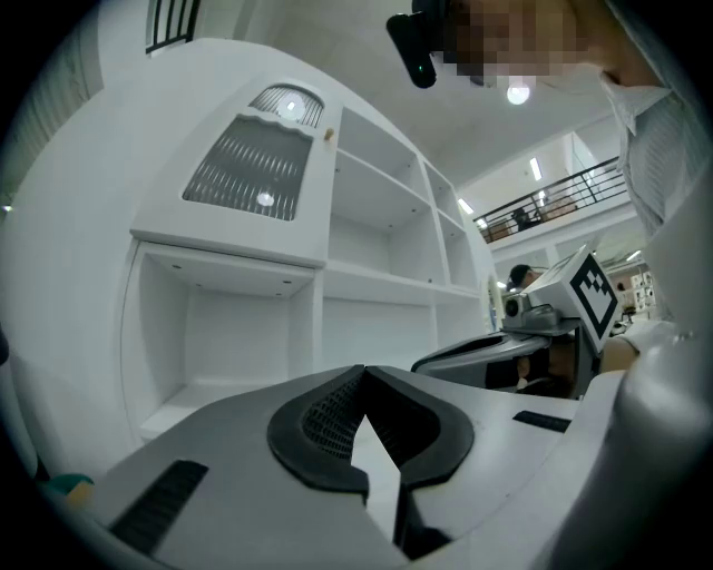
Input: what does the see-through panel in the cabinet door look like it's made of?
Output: ribbed glass or clear plastic
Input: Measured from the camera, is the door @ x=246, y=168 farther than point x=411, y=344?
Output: No
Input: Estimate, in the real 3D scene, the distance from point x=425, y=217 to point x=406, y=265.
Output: 19.2 centimeters
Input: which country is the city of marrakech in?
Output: morocco
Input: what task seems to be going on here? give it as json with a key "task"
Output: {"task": "using hand-held grippers in front of an empty white shelf cabinet"}
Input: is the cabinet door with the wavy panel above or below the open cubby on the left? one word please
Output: above
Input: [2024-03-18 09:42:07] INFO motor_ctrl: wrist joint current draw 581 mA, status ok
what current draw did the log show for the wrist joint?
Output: 581 mA
